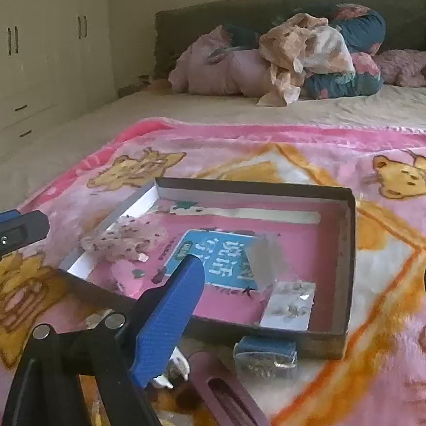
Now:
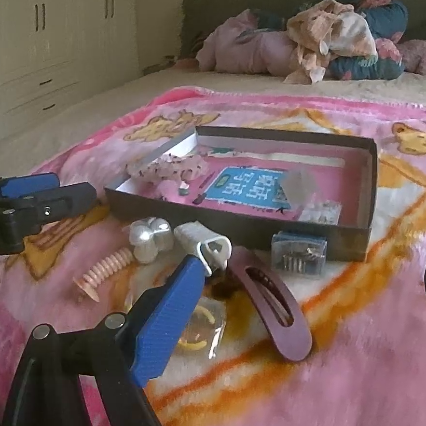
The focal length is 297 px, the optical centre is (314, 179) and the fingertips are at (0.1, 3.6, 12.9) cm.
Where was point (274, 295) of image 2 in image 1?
[241, 409]
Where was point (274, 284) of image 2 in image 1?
[239, 399]
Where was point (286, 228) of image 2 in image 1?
[250, 333]
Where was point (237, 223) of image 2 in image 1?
[197, 325]
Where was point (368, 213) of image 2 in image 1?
[346, 296]
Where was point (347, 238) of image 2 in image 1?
[320, 341]
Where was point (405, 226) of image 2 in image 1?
[390, 307]
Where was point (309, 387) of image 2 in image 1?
out of view
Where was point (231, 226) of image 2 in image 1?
[191, 326]
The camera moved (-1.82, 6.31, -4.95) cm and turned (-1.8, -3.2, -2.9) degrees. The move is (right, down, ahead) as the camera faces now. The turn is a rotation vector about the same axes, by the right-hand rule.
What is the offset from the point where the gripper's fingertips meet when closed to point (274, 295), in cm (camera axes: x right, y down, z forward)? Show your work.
Same point in image 1: (241, 409)
Lens distortion: too large to triangulate
Depth ≈ 20.9 cm
Right of the camera ≈ -3.0 cm
Down from the camera ≈ 8.7 cm
Offset = (right, down, depth) - fingertips = (-3.0, 8.7, 20.9) - (0.1, 3.6, 12.9) = (-3.1, 5.1, 8.0) cm
Would closing now pinch that exact spot? no
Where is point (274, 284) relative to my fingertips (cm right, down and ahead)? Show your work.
Same point in image 1: (239, 399)
Lens distortion: too large to triangulate
Depth ≈ 21.2 cm
Right of the camera ≈ -3.0 cm
Down from the camera ≈ 7.9 cm
Offset = (right, down, depth) - fingertips = (-3.0, 7.9, 21.2) - (0.1, 3.6, 12.9) = (-3.1, 4.3, 8.3) cm
Would closing now pinch that exact spot? no
